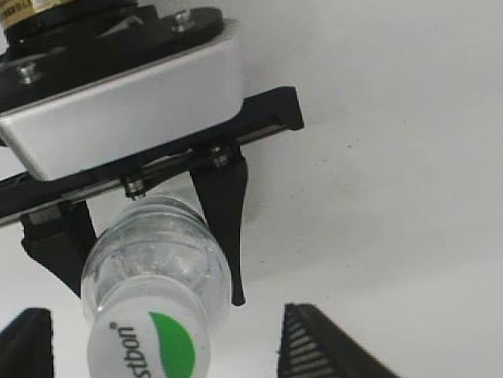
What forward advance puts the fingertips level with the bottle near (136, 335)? 14 millimeters
